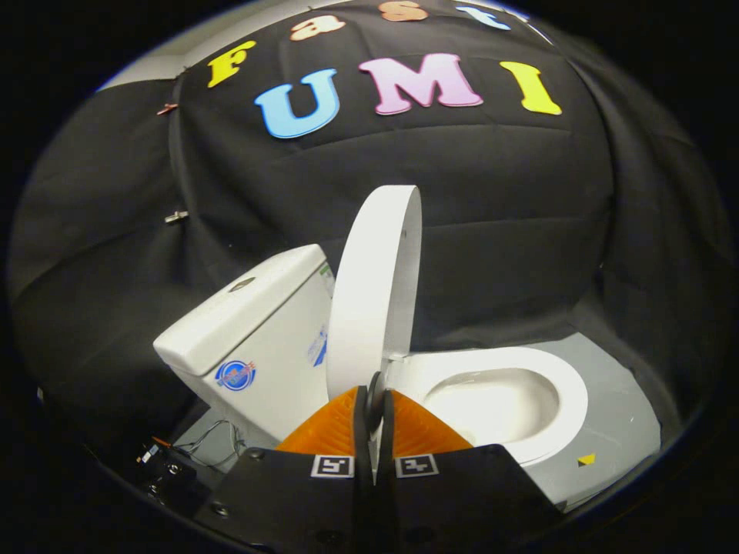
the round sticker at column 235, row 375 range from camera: 0.235 metres.
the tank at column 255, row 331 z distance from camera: 0.292 metres.
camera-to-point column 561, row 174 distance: 0.644 metres.
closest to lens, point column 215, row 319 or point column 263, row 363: Point column 215, row 319.
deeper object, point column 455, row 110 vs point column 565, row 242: Point column 565, row 242.
